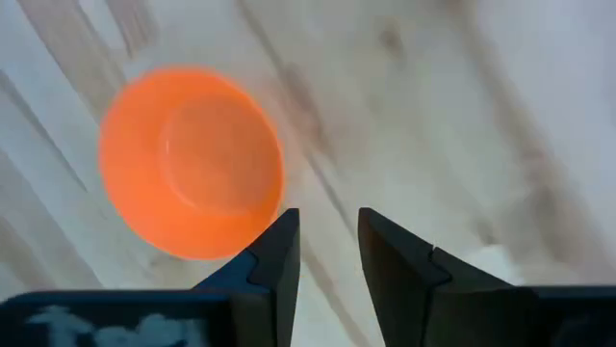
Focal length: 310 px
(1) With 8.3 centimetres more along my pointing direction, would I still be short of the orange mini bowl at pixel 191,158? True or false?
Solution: True
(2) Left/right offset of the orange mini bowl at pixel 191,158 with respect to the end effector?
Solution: Left by 9.6 centimetres
